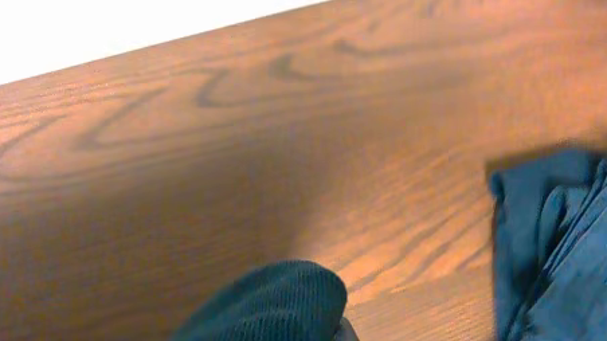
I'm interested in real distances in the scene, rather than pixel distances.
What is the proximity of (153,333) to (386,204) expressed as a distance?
0.257m

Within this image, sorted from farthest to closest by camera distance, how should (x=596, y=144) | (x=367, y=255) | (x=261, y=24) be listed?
(x=261, y=24) → (x=596, y=144) → (x=367, y=255)

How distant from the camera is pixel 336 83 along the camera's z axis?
49.4 centimetres

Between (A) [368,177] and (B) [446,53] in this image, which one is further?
(B) [446,53]

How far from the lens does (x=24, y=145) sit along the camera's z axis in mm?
486

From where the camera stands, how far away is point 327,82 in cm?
49.5

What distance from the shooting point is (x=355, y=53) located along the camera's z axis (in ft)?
1.665

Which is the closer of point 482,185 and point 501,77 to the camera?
point 482,185

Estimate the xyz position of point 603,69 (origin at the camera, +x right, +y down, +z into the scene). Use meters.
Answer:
(0.338, -0.114, 0.483)

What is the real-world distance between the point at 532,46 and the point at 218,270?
16.88 inches

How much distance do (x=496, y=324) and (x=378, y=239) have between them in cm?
13.3

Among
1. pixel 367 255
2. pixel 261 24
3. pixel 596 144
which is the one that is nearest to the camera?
pixel 367 255

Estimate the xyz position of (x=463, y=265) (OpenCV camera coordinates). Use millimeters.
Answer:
(155, 92, 413)

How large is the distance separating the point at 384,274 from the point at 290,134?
176 mm

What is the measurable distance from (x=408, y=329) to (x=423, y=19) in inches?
13.87

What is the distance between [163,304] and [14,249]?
169 mm

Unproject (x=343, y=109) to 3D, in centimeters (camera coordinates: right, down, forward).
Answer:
(4.4, -6.7, 48.2)

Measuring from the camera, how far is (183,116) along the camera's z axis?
48.9 centimetres

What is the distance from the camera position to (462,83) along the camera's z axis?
48.6 cm

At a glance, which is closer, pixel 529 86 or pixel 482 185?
pixel 482 185

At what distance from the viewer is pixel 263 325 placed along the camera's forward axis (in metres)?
0.088

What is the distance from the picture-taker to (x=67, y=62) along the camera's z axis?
0.513 m

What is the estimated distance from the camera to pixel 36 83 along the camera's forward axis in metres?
0.515
